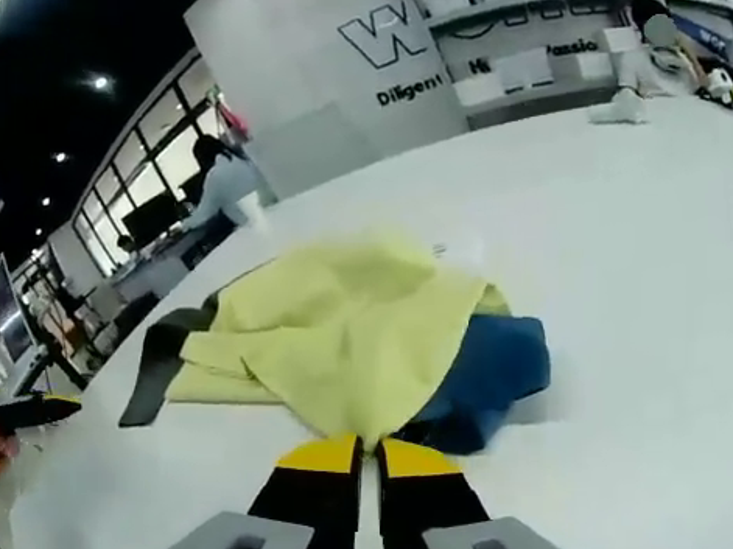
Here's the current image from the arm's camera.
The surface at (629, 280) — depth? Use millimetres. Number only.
174
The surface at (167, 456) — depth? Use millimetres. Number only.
224
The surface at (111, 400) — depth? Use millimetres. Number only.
372
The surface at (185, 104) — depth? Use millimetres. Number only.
3009
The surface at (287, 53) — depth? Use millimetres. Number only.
2034
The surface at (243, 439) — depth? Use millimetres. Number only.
213
